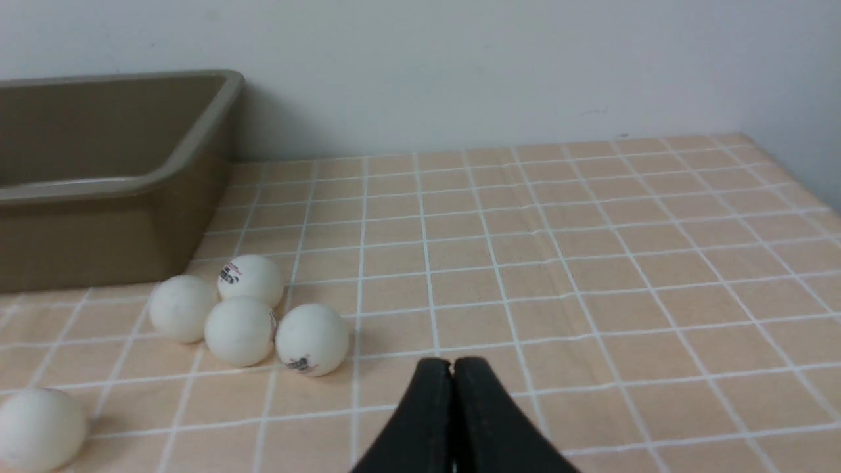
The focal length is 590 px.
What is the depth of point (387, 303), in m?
0.393
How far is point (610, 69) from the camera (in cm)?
55.2
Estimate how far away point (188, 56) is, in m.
0.538
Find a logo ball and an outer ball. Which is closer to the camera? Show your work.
Logo ball: pixel (250, 278), depth ≈ 36.7 cm
Outer ball: pixel (313, 338), depth ≈ 31.9 cm
Compare the depths: 31.9 < 36.7
Closer: outer ball
